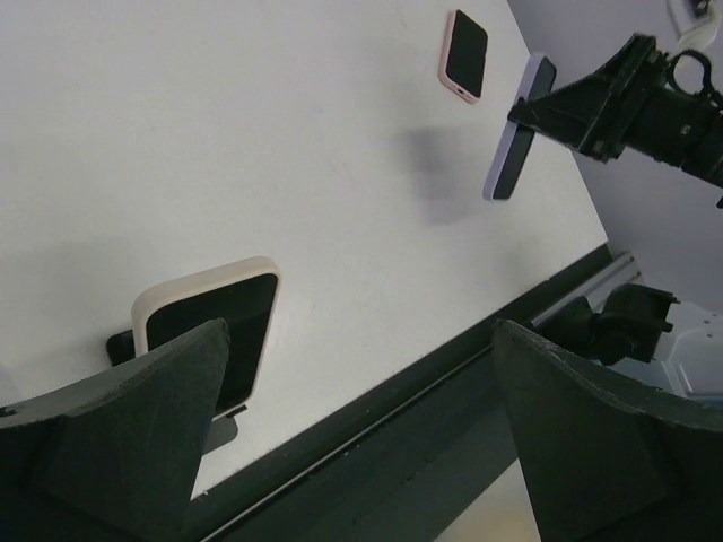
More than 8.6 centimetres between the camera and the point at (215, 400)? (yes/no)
Yes.
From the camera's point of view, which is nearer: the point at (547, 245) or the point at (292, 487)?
point at (292, 487)
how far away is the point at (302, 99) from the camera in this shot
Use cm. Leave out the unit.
48.6
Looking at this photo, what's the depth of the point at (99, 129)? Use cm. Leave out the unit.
36.6
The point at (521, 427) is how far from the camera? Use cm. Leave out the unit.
12.4
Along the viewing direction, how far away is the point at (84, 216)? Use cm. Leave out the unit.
34.6
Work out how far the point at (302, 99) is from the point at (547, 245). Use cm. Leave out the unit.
42.7
